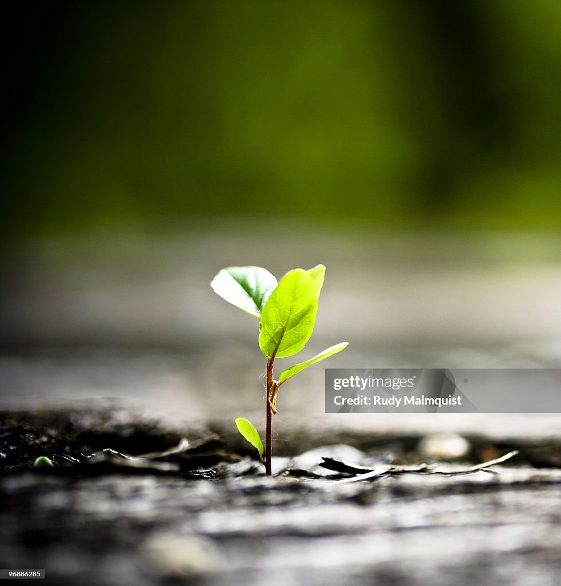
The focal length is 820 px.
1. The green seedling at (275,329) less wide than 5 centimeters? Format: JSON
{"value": true}
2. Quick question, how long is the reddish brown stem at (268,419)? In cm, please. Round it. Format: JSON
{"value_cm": 3}
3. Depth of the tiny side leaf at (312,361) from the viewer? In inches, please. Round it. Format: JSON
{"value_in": 8}
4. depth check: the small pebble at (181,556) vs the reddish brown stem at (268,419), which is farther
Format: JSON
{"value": "reddish brown stem"}
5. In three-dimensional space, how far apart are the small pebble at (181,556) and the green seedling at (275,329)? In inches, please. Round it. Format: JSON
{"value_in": 3}
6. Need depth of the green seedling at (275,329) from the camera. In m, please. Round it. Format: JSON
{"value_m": 0.20}
